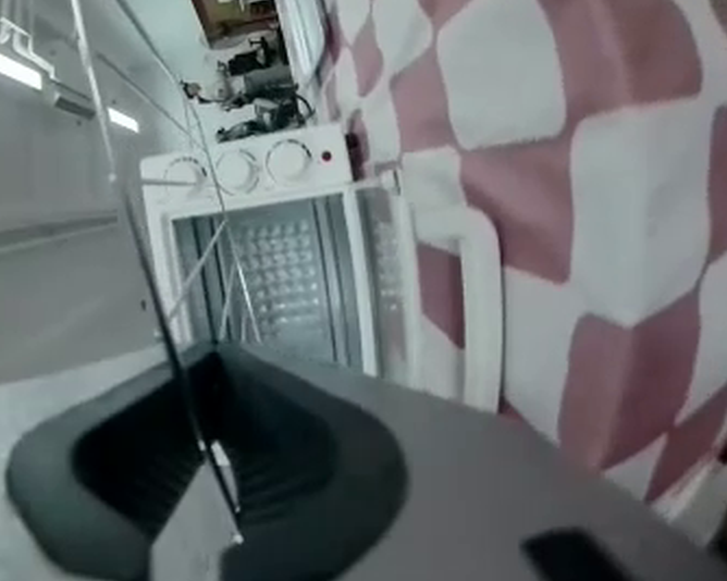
(1) how far is the surface at (94, 266) from the surface at (288, 146) in real life
Measure in cm. Round it. Tell me briefly.
Solution: About 489 centimeters.
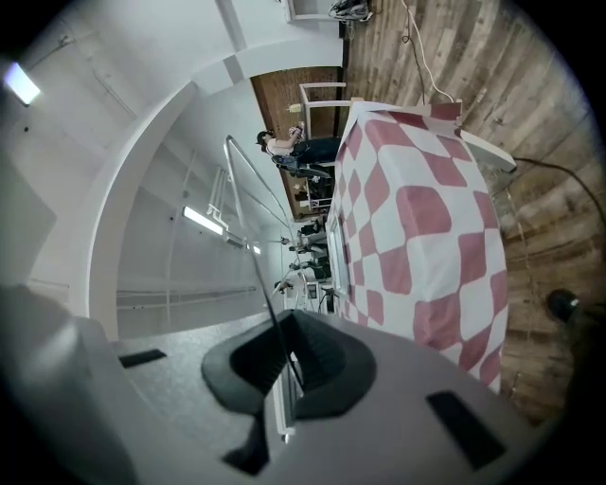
(2) how far is the surface at (200, 300) from the surface at (173, 195) in real life
Measure in cm. Round it. Tell me briefly.
Solution: About 237 centimeters.
